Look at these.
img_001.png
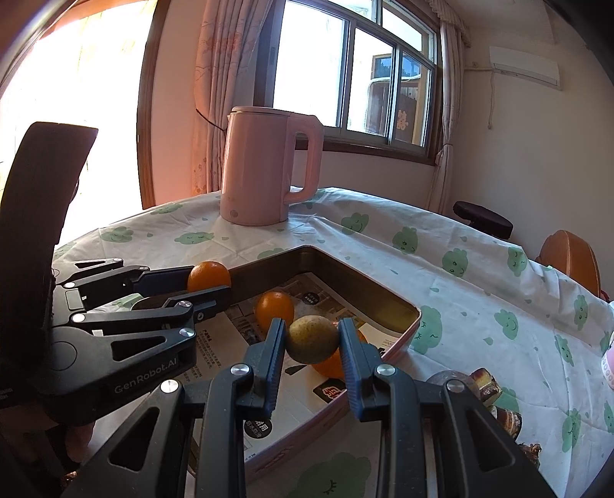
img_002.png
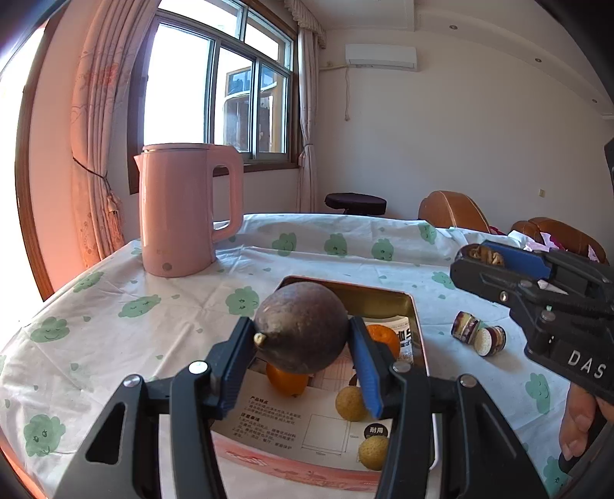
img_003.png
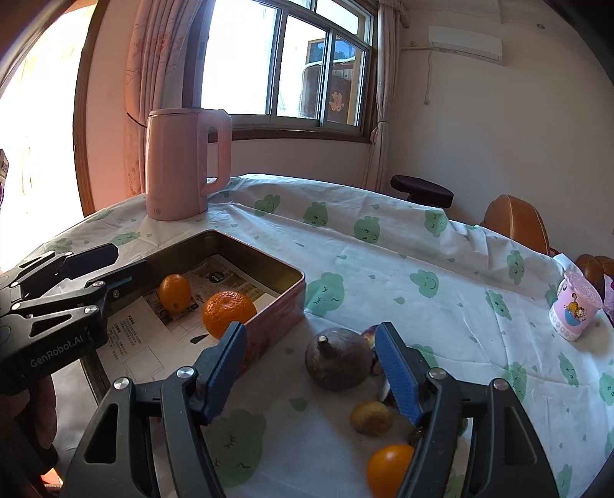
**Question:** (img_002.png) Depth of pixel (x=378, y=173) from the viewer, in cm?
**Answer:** around 230.6 cm

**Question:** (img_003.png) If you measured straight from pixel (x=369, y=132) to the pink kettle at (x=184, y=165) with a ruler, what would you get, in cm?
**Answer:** around 216.3 cm

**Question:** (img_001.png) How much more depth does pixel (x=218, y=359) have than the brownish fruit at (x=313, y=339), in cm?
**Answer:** around 6.8 cm

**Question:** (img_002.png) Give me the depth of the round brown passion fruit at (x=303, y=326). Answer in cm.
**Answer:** around 10.0 cm

